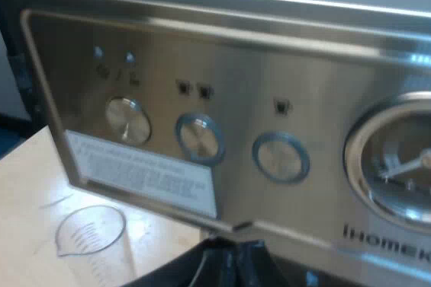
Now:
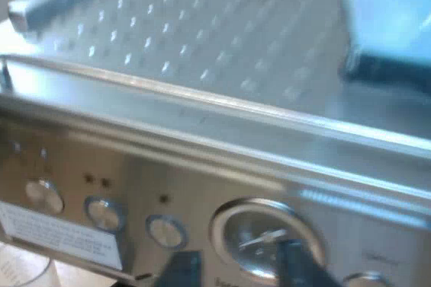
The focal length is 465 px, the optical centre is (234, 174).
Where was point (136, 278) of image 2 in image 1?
[234, 227]
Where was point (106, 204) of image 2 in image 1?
[203, 124]
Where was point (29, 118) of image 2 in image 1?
[113, 5]
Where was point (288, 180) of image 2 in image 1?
out of view
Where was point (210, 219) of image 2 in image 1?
[347, 132]
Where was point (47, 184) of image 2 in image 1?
[133, 103]
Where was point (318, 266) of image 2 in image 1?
out of view
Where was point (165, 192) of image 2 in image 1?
[284, 96]
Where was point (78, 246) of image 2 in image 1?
[164, 186]
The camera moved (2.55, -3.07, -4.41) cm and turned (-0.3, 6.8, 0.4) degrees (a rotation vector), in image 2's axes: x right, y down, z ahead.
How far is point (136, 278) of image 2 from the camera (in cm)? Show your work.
In image 1: (234, 227)
Lens distortion: small
Without the rotation = (234, 227) rotated by (0.3, -6.8, -0.4) degrees = (179, 225)
Disparity in y = 225 − 278 = -53 px
Pixels from centre = 225 − 174 = 51 px
Depth = (focal length × move down − pixels from centre × move ahead) / disparity = (465 × (-3.07) − 51 × (-4.41)) / (-53) = (-1427.55 − (-224.91)) / (-53) = -1202.64 / (-53) = 22.7 cm
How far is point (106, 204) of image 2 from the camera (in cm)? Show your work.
In image 1: (203, 124)
Lens distortion: small
Without the rotation = (203, 124) rotated by (0.3, -6.8, -0.4) degrees = (146, 121)
Disparity in y = 121 − 204 = -83 px
Pixels from centre = 121 − 174 = -53 px
Depth = (focal length × move down − pixels from centre × move ahead) / disparity = (465 × (-3.07) − (-53) × (-4.41)) / (-83) = (-1427.55 − 233.73) / (-83) = -1661.28 / (-83) = 20.0 cm
